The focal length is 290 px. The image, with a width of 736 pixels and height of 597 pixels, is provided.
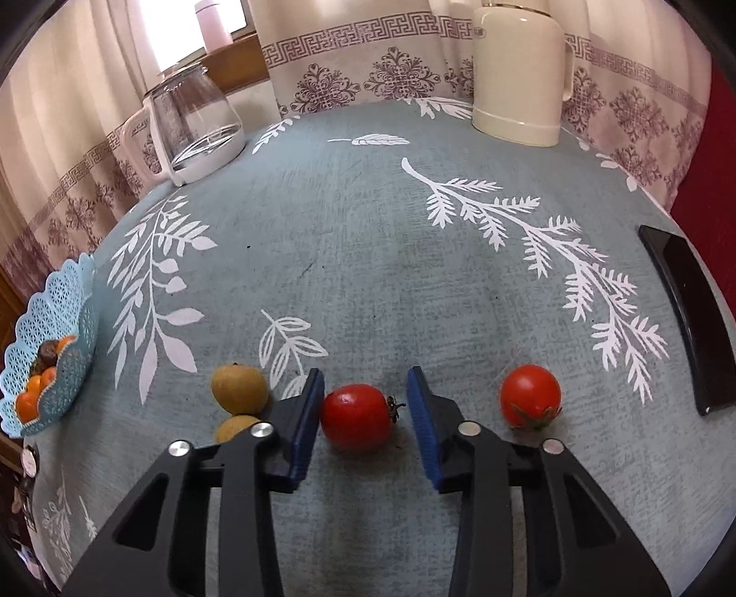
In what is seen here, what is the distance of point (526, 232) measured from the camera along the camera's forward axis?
0.174 metres

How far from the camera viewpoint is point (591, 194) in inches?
7.66

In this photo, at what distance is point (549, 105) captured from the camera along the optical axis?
0.763 feet

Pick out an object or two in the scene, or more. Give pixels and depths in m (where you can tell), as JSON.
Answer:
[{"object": "tomato", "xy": [356, 417], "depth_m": 0.098}, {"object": "black phone", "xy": [682, 313]}, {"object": "table", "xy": [368, 239], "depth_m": 0.193}, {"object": "cream flask", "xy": [518, 68]}]

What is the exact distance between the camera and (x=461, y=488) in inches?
2.47

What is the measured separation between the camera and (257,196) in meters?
0.266

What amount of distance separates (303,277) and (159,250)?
203 mm

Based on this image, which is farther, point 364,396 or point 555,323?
point 555,323

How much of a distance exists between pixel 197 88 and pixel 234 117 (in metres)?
0.095

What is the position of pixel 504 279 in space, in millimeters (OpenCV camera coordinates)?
(80, -12, 153)

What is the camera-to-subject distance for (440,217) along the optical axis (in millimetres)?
195

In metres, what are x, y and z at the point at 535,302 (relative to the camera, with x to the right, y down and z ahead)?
(0.093, 0.002, 0.140)

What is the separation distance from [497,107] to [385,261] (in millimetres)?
272

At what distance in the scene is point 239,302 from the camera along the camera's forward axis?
0.581 feet

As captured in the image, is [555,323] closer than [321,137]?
Yes

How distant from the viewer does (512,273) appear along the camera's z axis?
0.155 meters

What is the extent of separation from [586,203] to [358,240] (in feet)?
0.675

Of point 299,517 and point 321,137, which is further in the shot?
point 321,137
